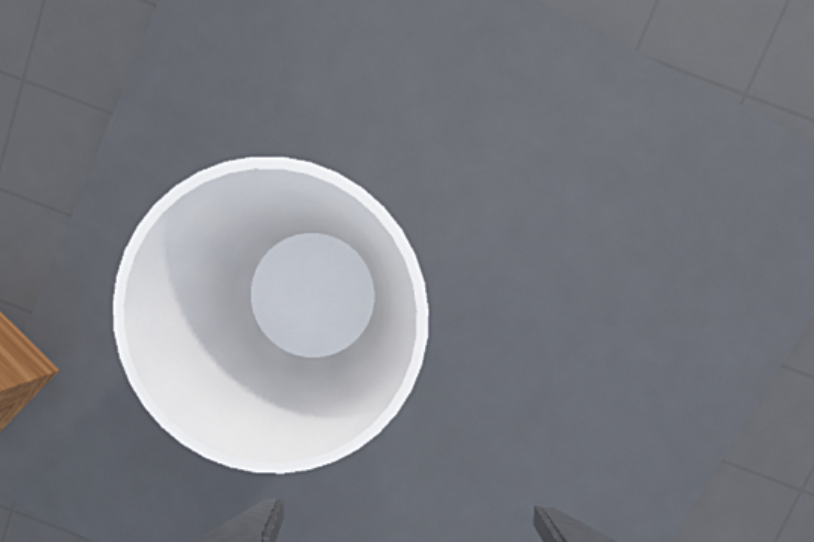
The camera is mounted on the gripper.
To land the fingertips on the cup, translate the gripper 58mm to the left, 43mm up and 120mm forward.
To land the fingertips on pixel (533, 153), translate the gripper 60mm to the right, 114mm up and 123mm forward.
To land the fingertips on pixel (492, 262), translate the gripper 44mm to the right, 66mm up and 123mm forward.
